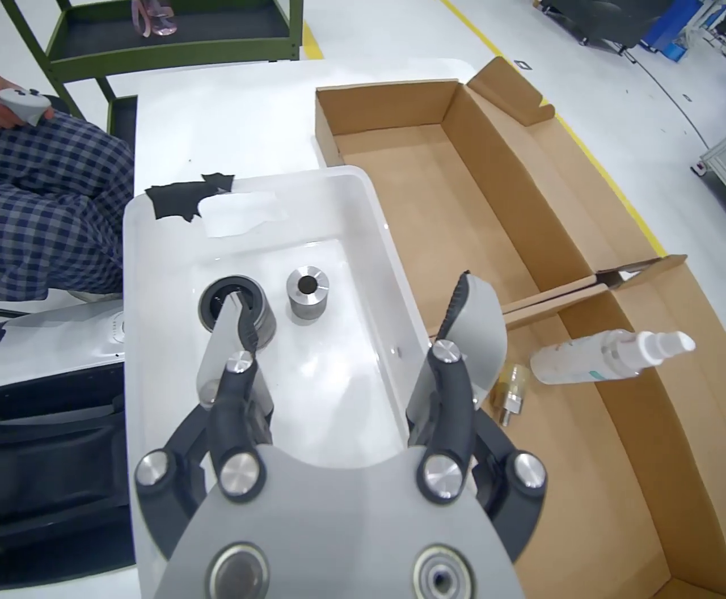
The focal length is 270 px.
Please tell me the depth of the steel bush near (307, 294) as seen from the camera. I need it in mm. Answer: 240 mm
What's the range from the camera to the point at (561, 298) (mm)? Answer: 248 mm
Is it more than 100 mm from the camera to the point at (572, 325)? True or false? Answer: true
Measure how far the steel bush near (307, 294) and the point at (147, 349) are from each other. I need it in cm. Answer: 12.0 cm
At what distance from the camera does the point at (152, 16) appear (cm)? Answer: 71.2 cm
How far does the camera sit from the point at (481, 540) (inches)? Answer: 1.9 in
